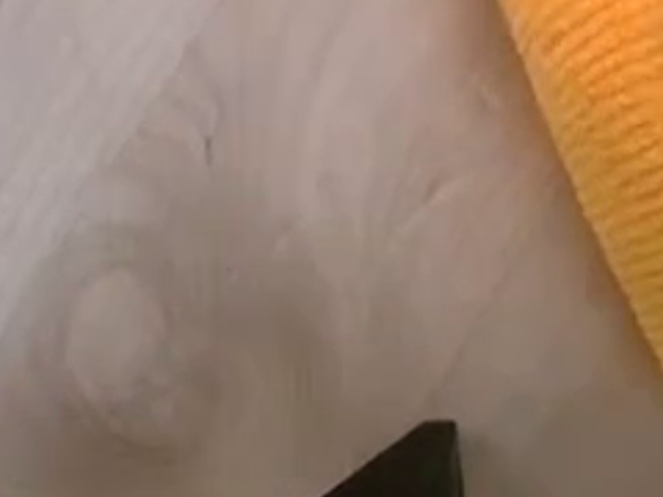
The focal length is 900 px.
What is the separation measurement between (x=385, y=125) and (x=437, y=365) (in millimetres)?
28

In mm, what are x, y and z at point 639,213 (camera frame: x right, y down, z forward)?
(33, -4, 93)

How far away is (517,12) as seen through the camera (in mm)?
96

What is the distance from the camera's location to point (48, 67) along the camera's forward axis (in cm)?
10.5

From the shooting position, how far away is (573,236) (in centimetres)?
10.1

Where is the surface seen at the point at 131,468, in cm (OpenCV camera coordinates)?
(-2.1, 2.4, 10.2)

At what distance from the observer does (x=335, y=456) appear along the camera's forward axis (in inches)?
3.97

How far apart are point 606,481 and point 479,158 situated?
0.133 feet

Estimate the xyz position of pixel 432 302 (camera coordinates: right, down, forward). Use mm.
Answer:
(12, 6, 102)

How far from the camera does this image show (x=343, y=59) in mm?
104

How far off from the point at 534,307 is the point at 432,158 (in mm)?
21

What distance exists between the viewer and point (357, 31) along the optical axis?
10.4cm

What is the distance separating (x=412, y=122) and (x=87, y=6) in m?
0.04

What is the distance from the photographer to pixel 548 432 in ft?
0.33

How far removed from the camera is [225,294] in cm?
10.3

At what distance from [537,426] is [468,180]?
29 mm

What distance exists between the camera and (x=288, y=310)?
10.2 centimetres
